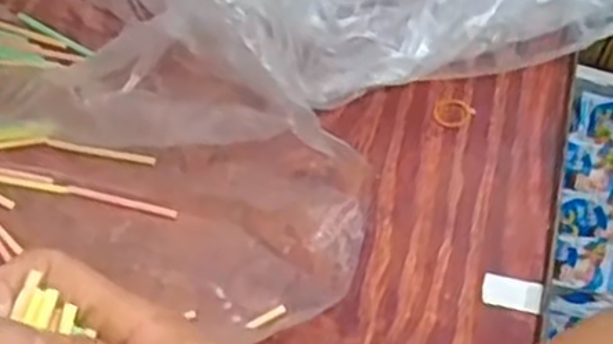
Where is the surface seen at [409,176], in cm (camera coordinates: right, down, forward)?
(6.0, 0.3, 50.8)

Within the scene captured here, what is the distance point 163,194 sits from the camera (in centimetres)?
49.0

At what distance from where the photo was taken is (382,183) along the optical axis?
0.500 m

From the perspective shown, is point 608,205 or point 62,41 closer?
point 62,41

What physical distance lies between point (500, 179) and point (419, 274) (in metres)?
0.080

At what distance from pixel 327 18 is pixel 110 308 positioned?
255 mm

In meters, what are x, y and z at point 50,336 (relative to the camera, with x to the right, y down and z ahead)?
(-0.074, 0.047, 0.257)

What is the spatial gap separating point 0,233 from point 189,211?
10.0 centimetres

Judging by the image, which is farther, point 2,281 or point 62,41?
point 62,41

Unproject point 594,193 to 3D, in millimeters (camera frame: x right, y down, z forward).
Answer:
(306, 23, 935)

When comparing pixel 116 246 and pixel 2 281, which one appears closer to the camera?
pixel 2 281

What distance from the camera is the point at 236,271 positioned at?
0.468 metres

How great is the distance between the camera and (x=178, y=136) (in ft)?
1.566

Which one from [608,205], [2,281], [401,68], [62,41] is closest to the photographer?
[2,281]

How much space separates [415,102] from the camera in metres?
0.529

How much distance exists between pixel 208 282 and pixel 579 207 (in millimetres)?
578

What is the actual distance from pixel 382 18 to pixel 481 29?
2.51 inches

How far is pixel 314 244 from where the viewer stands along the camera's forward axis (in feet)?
1.558

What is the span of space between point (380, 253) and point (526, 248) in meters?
0.080

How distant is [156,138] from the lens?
0.479 metres

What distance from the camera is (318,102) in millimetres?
488

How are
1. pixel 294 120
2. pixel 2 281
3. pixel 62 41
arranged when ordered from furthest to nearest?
pixel 62 41 → pixel 294 120 → pixel 2 281

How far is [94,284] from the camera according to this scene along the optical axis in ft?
0.894
